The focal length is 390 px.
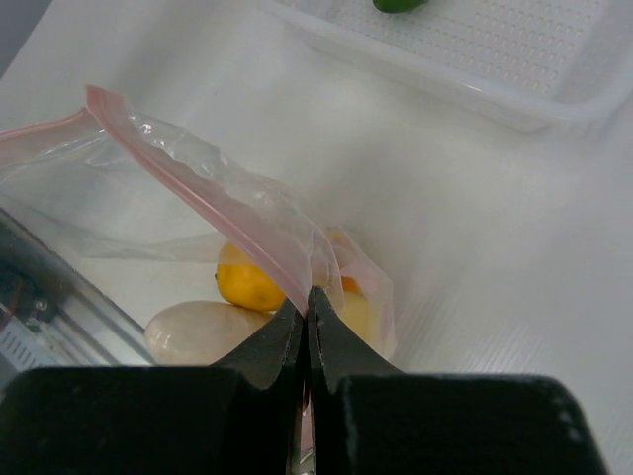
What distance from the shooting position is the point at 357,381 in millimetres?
35

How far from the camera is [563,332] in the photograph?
324 millimetres

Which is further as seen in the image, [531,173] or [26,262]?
[26,262]

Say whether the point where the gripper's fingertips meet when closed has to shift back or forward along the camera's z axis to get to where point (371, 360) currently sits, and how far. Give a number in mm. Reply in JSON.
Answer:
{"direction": "back", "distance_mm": 67}

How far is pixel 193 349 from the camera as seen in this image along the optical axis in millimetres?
263

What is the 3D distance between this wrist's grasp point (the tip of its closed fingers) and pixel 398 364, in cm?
23.7

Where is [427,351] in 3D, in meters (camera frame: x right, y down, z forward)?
(0.100, 0.100, 0.348)

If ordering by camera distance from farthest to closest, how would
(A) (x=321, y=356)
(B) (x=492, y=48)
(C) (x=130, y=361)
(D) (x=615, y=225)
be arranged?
(C) (x=130, y=361) > (B) (x=492, y=48) > (D) (x=615, y=225) > (A) (x=321, y=356)

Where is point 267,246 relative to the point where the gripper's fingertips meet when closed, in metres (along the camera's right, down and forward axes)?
(-0.013, -0.018, -0.020)

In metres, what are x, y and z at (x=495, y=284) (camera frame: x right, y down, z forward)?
(0.160, 0.039, 0.345)

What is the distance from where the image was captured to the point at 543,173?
13.89 inches

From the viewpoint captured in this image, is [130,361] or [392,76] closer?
[392,76]

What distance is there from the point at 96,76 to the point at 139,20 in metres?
0.098

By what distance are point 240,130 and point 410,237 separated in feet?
0.753

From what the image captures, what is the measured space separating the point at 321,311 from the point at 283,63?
407 millimetres

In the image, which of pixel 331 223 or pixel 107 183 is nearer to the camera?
pixel 331 223

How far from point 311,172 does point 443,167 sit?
0.135 m

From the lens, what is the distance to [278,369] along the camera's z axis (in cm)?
7.4

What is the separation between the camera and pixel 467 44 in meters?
0.394

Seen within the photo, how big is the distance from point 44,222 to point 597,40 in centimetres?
65.5

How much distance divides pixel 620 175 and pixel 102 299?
54.5 centimetres

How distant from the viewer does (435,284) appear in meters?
0.358

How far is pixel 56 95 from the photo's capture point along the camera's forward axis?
539 mm

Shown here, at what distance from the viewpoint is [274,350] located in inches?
3.38

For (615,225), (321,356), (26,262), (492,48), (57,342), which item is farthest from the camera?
(26,262)

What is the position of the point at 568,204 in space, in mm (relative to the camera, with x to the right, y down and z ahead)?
(225, -33, 342)

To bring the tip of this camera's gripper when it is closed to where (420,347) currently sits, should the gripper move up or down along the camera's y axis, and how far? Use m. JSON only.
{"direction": "down", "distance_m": 0.077}
